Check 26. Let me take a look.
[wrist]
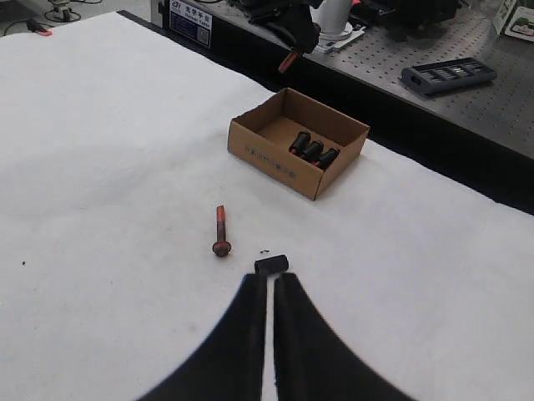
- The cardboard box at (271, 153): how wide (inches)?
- 6.7in
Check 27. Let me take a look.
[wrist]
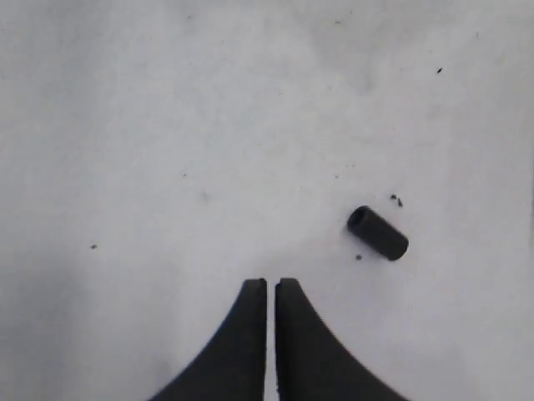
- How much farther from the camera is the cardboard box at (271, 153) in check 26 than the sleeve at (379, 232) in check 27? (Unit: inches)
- 11.8in
